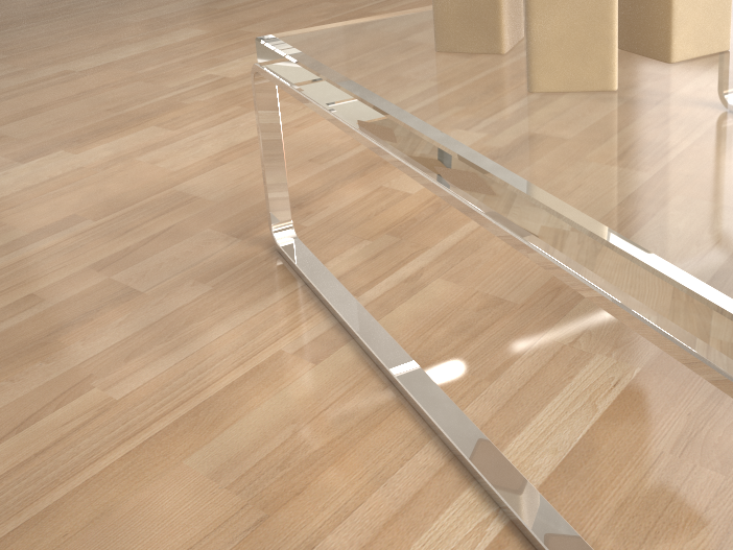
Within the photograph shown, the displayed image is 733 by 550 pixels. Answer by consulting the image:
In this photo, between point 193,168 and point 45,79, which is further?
point 45,79

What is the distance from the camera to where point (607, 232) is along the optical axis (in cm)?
47

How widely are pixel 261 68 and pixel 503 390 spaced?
40 cm

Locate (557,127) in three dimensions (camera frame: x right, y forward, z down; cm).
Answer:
(13, 61, -10)

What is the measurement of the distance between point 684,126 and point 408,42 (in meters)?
0.33

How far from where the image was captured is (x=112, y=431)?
78cm

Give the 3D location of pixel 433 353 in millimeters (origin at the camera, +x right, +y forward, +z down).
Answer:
(60, 844, 68)

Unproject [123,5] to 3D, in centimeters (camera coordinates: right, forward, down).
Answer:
(-67, 243, -73)

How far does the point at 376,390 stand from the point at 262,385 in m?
0.10

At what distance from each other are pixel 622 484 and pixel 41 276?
0.66 m

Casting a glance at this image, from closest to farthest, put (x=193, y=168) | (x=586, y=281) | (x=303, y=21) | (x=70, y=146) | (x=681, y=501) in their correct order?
1. (x=586, y=281)
2. (x=681, y=501)
3. (x=193, y=168)
4. (x=70, y=146)
5. (x=303, y=21)

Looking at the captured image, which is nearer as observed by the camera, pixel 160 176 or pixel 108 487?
pixel 108 487

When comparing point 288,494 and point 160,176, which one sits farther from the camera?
point 160,176

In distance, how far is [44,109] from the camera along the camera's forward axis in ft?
5.27

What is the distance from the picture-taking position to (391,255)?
101 centimetres

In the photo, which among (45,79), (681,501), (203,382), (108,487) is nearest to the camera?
(681,501)

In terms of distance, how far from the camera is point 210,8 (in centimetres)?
229

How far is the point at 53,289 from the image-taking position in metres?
1.00

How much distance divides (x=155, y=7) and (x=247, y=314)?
168 centimetres

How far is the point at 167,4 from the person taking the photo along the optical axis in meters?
2.39

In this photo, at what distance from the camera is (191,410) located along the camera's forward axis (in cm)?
80

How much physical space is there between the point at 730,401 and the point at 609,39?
305 millimetres

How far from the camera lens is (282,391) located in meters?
0.81
